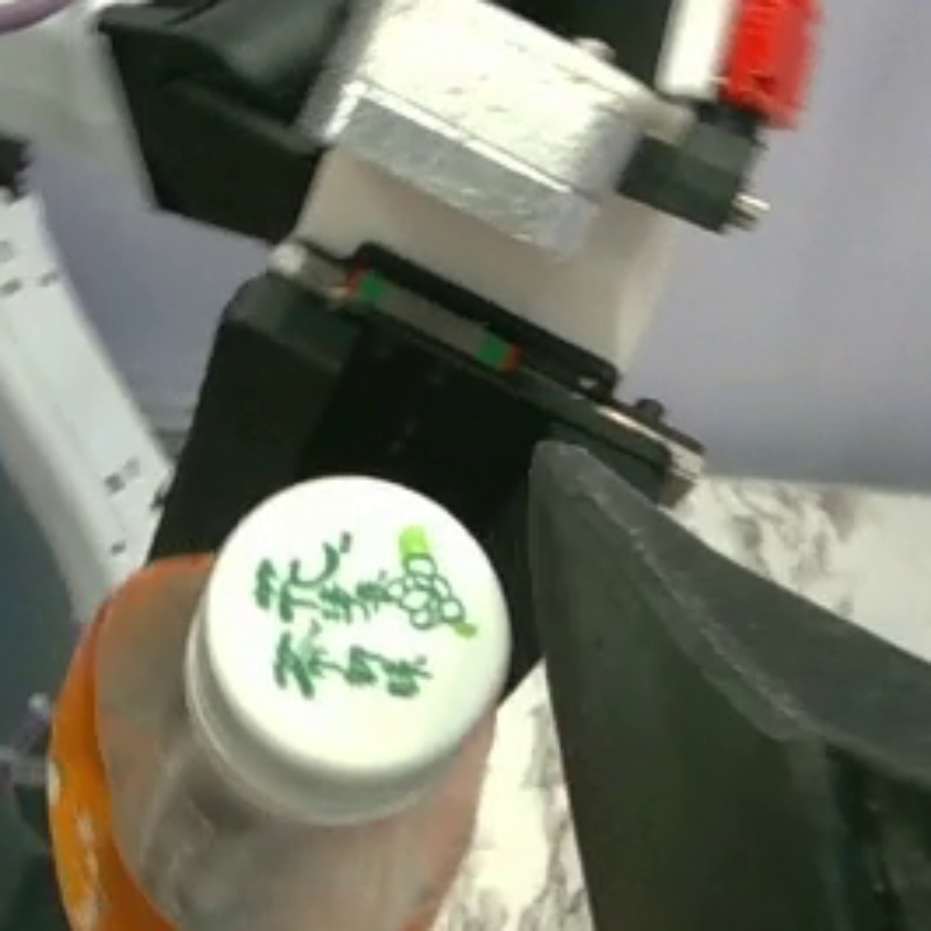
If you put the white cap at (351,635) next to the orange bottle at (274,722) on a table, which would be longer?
orange bottle
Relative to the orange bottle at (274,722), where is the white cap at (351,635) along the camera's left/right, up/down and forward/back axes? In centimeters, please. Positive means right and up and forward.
(0.7, 0.7, 0.6)
